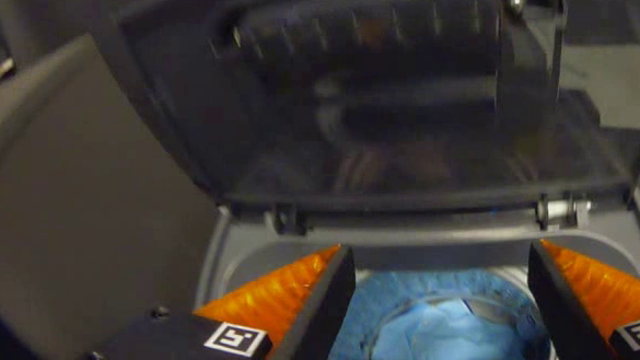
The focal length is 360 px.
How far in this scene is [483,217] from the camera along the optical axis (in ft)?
0.804

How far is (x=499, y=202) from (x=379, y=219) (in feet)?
0.303

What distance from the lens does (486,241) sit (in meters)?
0.236

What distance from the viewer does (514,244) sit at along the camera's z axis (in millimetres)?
232

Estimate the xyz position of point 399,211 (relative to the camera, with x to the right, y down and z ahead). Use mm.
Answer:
(59, 28, 268)

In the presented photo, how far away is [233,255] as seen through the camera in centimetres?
30.9

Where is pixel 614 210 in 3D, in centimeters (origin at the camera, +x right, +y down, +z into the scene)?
(21.5, 3.9, 20.6)

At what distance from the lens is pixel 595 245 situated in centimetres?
20.1

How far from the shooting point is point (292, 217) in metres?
0.296

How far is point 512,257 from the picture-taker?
24.1 centimetres

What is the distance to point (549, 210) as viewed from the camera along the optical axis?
0.219 metres

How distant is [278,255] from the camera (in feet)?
0.993

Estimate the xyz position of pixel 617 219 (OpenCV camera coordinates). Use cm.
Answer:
(21.5, 4.7, 20.2)
